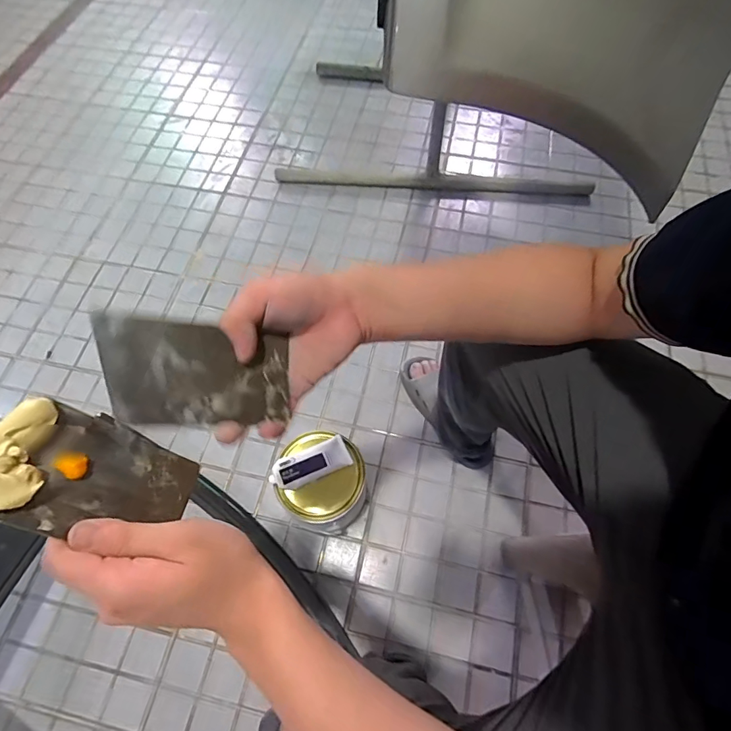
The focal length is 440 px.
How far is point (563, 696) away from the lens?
355 mm

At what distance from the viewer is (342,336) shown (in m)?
0.35

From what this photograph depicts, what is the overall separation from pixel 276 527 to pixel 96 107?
1.68m

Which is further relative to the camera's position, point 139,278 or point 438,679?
point 139,278

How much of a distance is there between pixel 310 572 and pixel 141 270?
90.2 cm

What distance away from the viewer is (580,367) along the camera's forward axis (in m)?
0.46

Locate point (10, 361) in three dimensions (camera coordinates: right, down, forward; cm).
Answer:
(-89.1, -1.1, 111.2)

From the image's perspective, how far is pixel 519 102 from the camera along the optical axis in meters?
0.51

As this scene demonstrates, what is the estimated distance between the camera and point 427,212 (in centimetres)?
133.3

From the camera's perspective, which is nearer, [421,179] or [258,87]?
[421,179]

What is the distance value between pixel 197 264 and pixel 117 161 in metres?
0.58

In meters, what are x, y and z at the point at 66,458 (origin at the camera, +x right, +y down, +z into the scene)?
(-0.186, 0.058, 0.275)

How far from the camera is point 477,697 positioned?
778 mm

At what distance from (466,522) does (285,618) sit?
702mm

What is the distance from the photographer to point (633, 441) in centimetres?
43.4

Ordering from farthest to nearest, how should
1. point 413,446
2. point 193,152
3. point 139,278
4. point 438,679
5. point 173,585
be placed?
1. point 193,152
2. point 139,278
3. point 413,446
4. point 438,679
5. point 173,585

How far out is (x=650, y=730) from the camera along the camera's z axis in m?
0.33

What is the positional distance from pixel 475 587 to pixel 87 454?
2.605 ft

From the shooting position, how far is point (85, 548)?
10.22 inches

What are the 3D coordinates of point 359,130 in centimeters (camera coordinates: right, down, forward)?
(-2.0, -83.1, 156.4)

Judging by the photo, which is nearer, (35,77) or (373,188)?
(373,188)

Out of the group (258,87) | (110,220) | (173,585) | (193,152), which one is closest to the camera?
(173,585)

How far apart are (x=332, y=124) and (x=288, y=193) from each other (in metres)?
0.43
